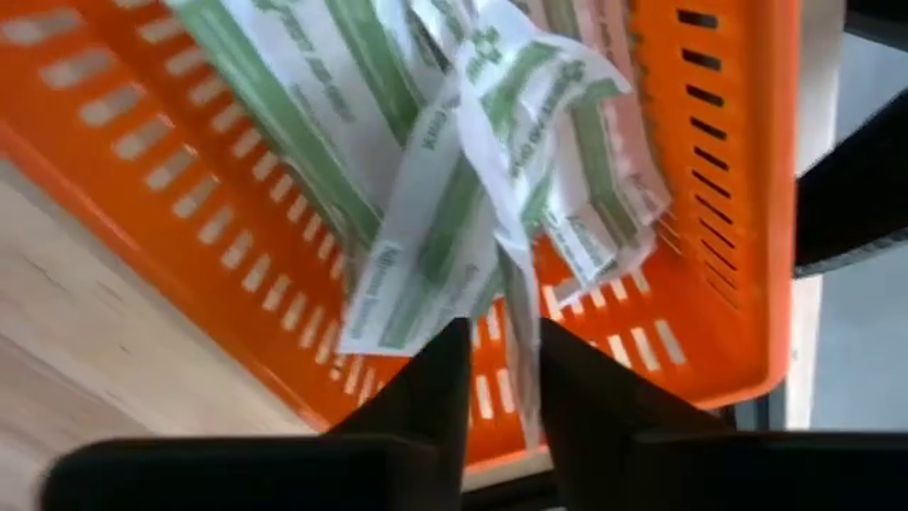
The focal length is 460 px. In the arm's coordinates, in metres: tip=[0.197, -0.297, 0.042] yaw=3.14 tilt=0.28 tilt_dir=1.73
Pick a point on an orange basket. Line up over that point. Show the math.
Orange basket: at (131, 135)
Going straight down, the gripper lands at: (489, 225)
Gap right in the picture ≈ -0.069 m
Gap up in the picture ≈ 0.049 m
Picture right, in the arm's axes = (cos(yaw), sin(yaw)) = (cos(3.14), sin(3.14)) = (-1.000, 0.002)
Picture up, in the arm's axes = (-sin(yaw), cos(yaw)) = (-0.002, -1.000)
Move = gap right × picture right + gap up × picture up = -0.069 × (-1.000, 0.002) + 0.049 × (-0.002, -1.000) = (0.069, -0.049) m
Goal = tip + move = (0.197, -0.297) + (0.069, -0.049) = (0.266, -0.346) m
Distance to move = √(0.069² + (-0.049)²) = 0.085 m
Already lined up (within 0.02 m)? 0.085 ≥ 0.02, so no
